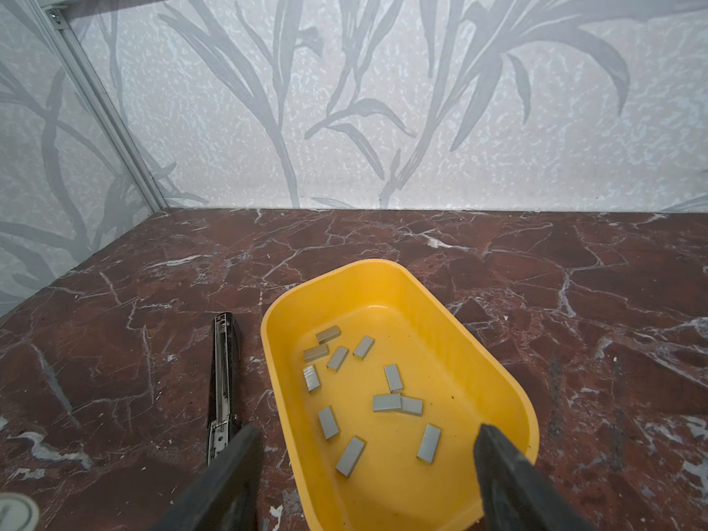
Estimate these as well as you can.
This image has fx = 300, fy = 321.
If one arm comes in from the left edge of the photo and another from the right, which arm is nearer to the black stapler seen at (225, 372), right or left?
Left

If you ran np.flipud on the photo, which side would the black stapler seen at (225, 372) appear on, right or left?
Left

